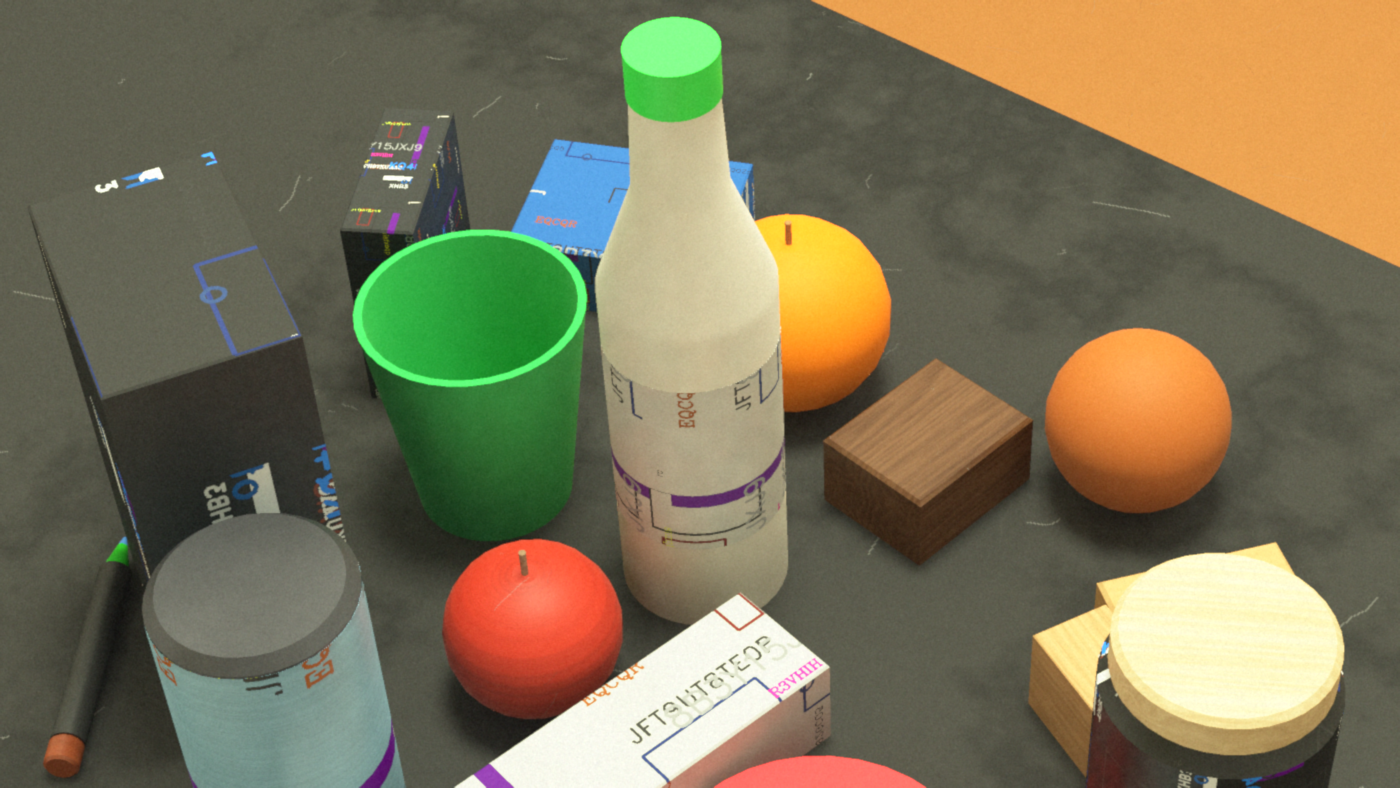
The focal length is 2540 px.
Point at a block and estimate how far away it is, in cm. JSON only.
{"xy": [927, 460], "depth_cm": 91.1}
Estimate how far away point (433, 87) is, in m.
1.14
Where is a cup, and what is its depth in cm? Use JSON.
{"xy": [473, 329], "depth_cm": 94.7}
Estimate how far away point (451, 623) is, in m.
0.85
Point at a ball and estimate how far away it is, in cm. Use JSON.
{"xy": [1138, 420], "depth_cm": 88.8}
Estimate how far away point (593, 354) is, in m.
1.01
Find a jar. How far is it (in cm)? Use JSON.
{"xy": [1217, 680], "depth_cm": 67.9}
